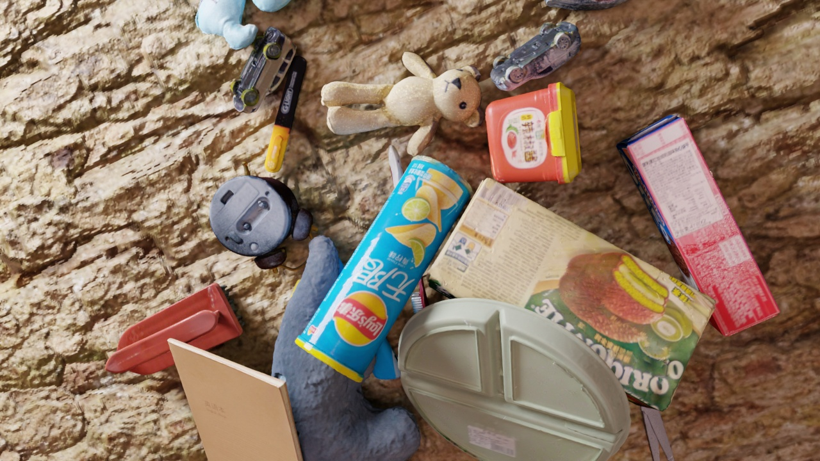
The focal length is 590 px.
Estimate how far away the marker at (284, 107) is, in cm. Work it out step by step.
Edges: (301, 56), (270, 172)
Physical size across the line of sight ≈ 12.6 cm
Size in pixels = √((301 − 270)² + (172 − 56)²) = 120 px
Distance from the camera = focal length × physical size ÷ size in pixels = 590 × 12.6 ÷ 120 = 62.0 cm
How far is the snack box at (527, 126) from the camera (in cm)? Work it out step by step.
Edges: (559, 82), (559, 183)
Physical size across the line of sight ≈ 9.6 cm
Size in pixels = 183 − 82 = 101 px
Distance from the camera = focal length × physical size ÷ size in pixels = 590 × 9.6 ÷ 101 = 56.1 cm
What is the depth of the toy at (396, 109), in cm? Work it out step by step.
Edges: (333, 132), (479, 73)
Physical size across the line of sight ≈ 15.3 cm
Size in pixels = √((479 − 333)² + (132 − 73)²) = 157 px
Distance from the camera = focal length × physical size ÷ size in pixels = 590 × 15.3 ÷ 157 = 57.5 cm
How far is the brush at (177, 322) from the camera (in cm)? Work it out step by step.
Edges: (106, 370), (231, 307)
Physical size across the line of sight ≈ 15.2 cm
Size in pixels = √((231 − 106)² + (370 − 307)²) = 140 px
Distance from the camera = focal length × physical size ÷ size in pixels = 590 × 15.2 ÷ 140 = 64.1 cm
